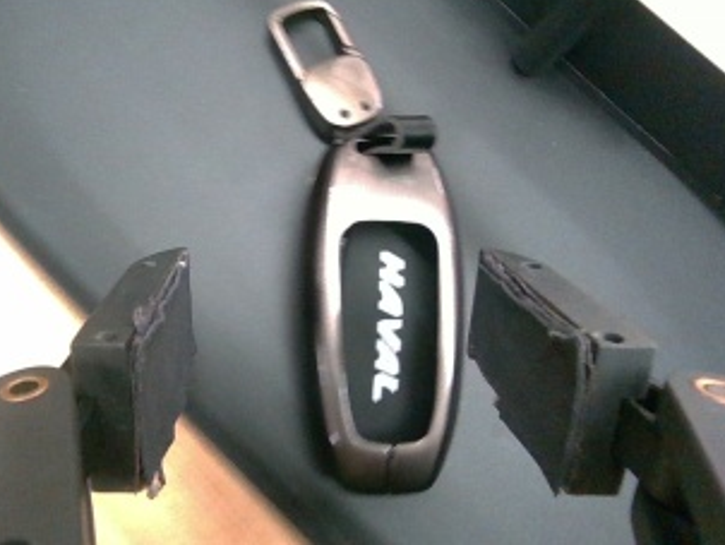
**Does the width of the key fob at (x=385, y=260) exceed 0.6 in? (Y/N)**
Y.

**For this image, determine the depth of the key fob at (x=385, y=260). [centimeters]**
Around 12.9 cm.

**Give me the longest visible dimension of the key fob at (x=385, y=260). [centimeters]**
Around 8.7 cm.

